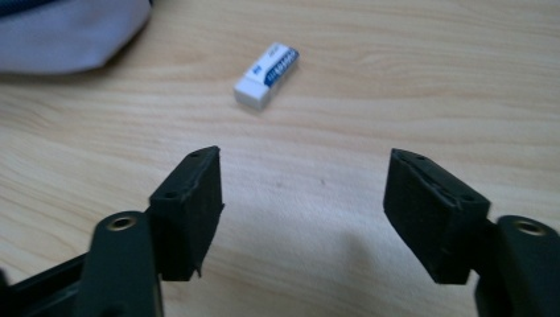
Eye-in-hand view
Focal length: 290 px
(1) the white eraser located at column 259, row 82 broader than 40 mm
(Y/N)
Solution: N
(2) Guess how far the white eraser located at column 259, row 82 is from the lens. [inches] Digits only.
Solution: 6.0
